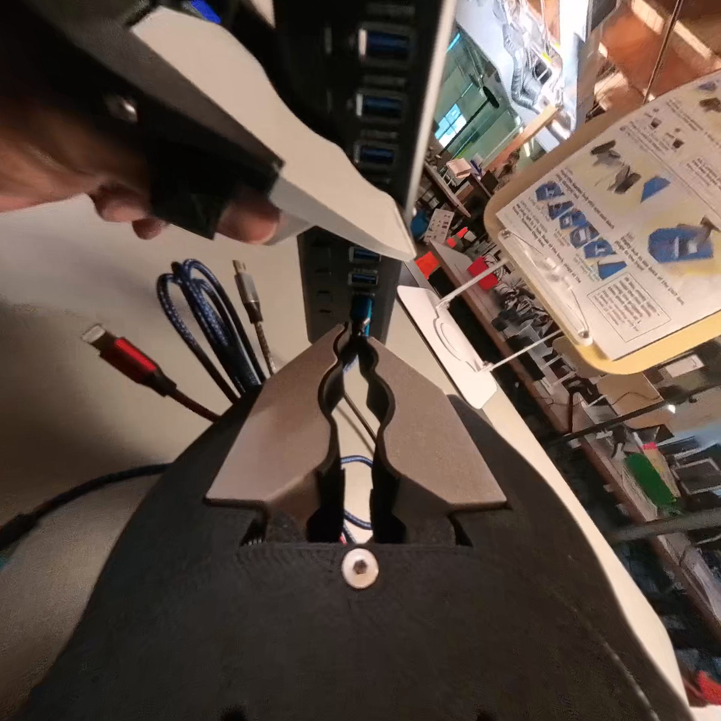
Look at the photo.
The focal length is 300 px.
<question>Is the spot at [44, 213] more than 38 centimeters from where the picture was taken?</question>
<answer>No.</answer>
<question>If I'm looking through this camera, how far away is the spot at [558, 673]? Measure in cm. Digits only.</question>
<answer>4.1</answer>
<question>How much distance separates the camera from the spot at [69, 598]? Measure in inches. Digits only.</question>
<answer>4.3</answer>
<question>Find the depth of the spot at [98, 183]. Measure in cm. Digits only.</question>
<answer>10.9</answer>
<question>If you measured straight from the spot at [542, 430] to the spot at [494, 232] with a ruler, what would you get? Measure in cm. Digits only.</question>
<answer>152.1</answer>
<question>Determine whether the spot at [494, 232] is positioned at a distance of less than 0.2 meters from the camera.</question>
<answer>No.</answer>
